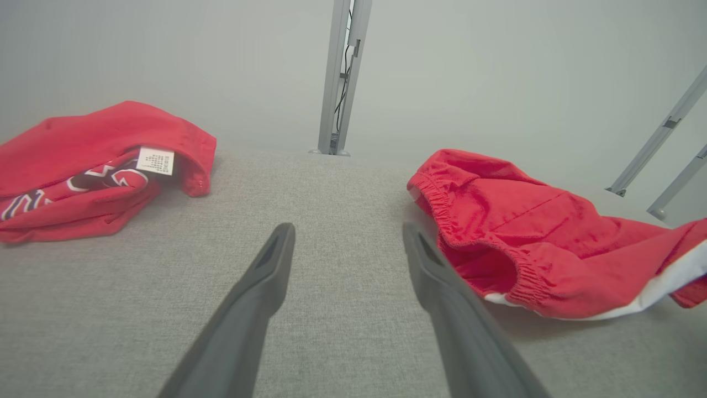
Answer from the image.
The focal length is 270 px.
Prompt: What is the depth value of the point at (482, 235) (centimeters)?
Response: The camera is 23.1cm from the point at (482, 235).

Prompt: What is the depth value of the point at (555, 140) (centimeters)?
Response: The camera is 76.6cm from the point at (555, 140).

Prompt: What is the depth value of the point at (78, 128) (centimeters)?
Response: The camera is 22.6cm from the point at (78, 128).

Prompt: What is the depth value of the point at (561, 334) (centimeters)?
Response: The camera is 20.6cm from the point at (561, 334).

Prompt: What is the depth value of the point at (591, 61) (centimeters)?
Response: The camera is 64.6cm from the point at (591, 61).

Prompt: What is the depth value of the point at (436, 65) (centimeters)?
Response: The camera is 61.9cm from the point at (436, 65).

